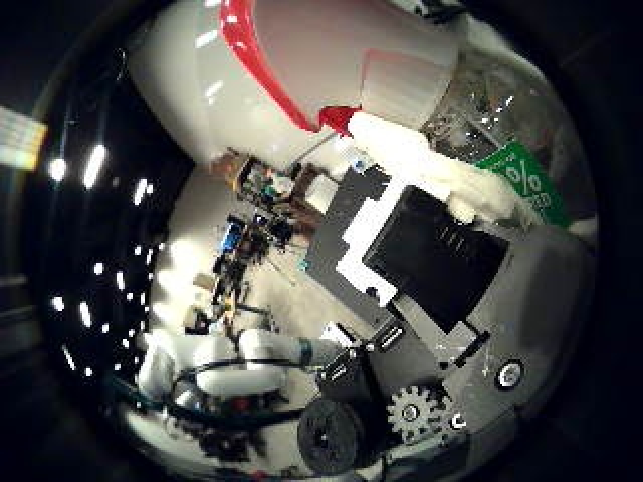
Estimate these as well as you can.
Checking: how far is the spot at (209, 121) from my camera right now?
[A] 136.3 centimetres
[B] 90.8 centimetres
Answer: [A]
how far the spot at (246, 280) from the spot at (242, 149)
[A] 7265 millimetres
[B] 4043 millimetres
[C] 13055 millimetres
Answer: [B]
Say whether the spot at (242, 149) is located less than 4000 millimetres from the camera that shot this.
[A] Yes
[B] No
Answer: [A]
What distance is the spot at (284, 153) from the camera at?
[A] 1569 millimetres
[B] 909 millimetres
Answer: [A]
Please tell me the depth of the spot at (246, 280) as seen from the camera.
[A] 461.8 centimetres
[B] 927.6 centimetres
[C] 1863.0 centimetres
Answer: [A]
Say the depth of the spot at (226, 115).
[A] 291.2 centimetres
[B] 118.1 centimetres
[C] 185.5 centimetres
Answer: [B]
